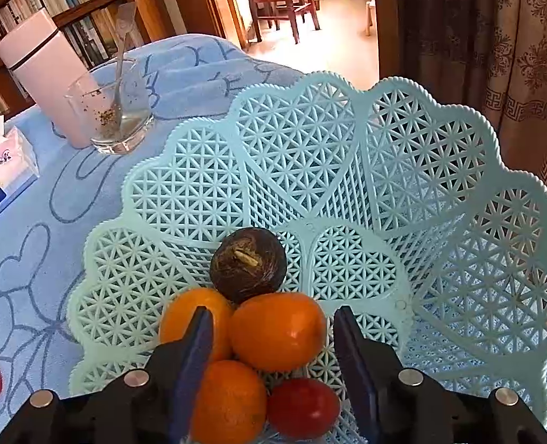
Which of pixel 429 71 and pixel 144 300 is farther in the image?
pixel 429 71

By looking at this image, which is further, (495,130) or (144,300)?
(495,130)

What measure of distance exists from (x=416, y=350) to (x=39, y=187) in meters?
0.364

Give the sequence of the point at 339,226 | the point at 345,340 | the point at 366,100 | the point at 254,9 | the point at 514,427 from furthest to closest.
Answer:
1. the point at 254,9
2. the point at 339,226
3. the point at 366,100
4. the point at 345,340
5. the point at 514,427

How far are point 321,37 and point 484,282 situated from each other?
2.679 m

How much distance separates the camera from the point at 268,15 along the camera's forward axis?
2.404 meters

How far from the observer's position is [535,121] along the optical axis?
22.10 inches

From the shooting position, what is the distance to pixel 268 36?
2.489m

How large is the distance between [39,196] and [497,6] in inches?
32.59

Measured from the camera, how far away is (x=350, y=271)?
159 millimetres

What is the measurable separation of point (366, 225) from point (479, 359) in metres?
0.091

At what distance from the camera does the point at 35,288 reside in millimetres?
208

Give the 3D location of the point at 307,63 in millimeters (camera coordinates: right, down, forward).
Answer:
(226, -1063, 2040)

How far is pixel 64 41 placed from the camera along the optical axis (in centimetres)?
24.3

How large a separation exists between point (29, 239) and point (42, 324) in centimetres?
9.6

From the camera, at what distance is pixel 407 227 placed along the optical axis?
155 mm

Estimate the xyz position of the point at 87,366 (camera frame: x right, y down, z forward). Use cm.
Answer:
(-8.9, 6.9, 12.9)

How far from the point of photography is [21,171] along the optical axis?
0.283 meters

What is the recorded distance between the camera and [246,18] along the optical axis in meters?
2.279

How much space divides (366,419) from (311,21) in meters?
3.053

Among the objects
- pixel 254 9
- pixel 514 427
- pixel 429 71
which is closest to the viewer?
pixel 514 427

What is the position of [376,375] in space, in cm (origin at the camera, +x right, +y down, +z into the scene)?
(2.7, 3.9, 7.5)
